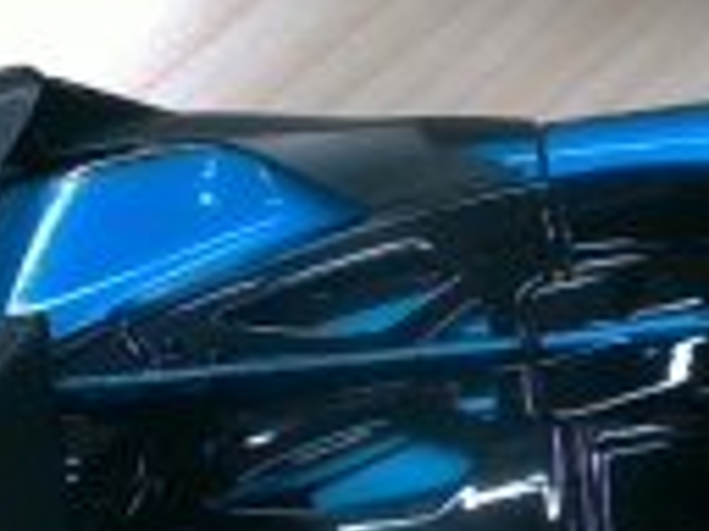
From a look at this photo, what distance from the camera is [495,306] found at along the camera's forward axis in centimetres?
9.8

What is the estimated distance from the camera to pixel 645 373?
0.302 feet

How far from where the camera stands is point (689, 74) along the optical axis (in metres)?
0.151

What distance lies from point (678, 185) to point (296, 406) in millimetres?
39

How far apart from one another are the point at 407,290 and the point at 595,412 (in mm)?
20

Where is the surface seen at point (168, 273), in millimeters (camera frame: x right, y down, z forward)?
(-16, 1, 109)

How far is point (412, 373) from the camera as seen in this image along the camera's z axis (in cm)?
9.7

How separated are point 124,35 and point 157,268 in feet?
0.205

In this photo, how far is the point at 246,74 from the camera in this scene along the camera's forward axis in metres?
0.157

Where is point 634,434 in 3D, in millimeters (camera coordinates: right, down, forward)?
(22, 13, 91)

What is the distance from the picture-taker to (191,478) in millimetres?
94

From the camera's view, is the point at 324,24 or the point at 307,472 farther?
the point at 324,24

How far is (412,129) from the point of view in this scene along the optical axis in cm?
11.5

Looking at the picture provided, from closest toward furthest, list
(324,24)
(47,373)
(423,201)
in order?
(47,373), (423,201), (324,24)

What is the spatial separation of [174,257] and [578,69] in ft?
0.219

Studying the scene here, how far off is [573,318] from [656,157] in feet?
0.078

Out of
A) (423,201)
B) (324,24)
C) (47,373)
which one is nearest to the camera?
(47,373)

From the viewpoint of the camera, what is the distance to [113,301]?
0.108 metres

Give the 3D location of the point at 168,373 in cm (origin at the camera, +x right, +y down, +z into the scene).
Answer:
(-1.4, 0.9, 9.7)

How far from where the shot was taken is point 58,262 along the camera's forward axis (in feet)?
0.362

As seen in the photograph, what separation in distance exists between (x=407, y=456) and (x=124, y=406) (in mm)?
22
